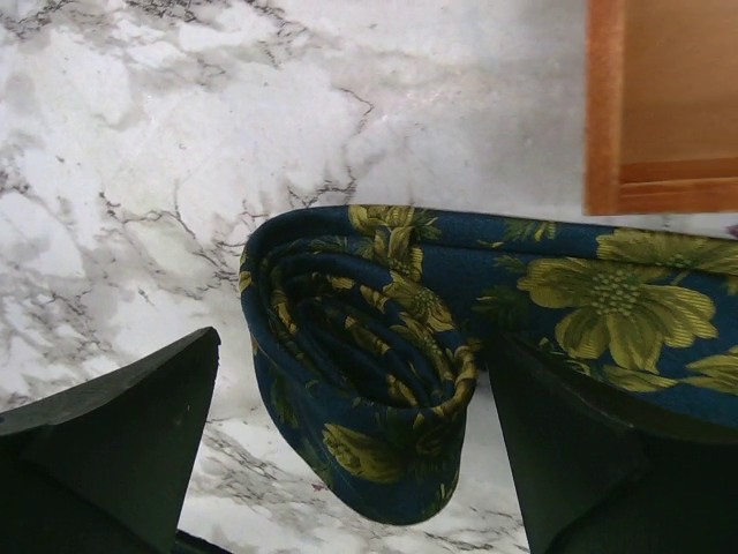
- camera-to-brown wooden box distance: 4.7 inches
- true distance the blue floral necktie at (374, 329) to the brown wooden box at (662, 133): 4.0 inches
